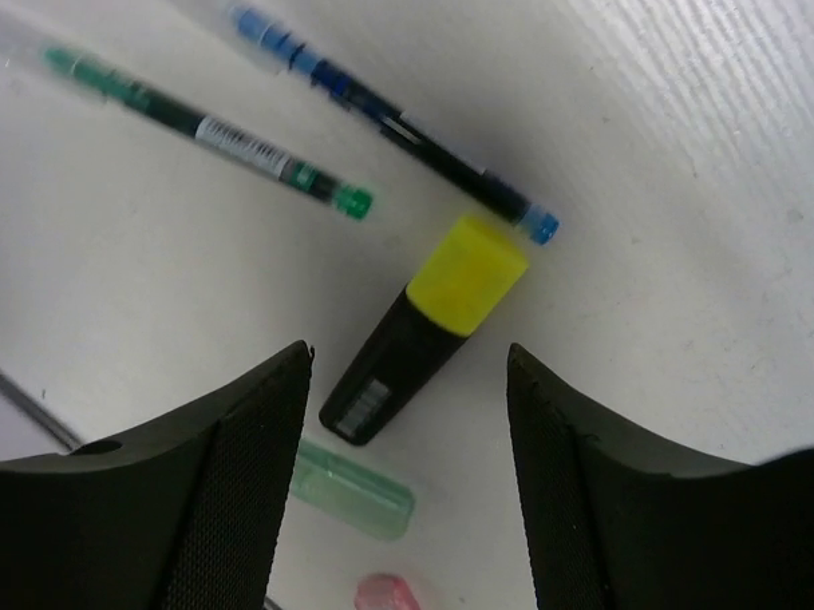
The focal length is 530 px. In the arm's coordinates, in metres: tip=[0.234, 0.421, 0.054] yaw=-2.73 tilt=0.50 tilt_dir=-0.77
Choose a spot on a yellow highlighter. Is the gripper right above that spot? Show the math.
Yellow highlighter: at (474, 268)
Going straight down, the gripper lands at: (424, 317)
Gap right in the image ≈ 0.016 m
Gap up in the image ≈ 0.018 m
Image right, in the arm's axes = (cos(yaw), sin(yaw)) = (cos(-2.73), sin(-2.73)) = (-0.916, -0.400)
Image up, in the arm's axes = (-sin(yaw), cos(yaw)) = (0.400, -0.916)
Move = gap right · image right + gap up · image up = 0.016 · (-0.916, -0.400) + 0.018 · (0.400, -0.916) = (-0.007, -0.023) m
Goal = tip + move = (0.234, 0.421) + (-0.007, -0.023) = (0.227, 0.398) m
Distance to move = √((-0.007)² + (-0.023)²) = 0.024 m
Lined up (within 0.02 m)? 0.024 ≥ 0.02, so no
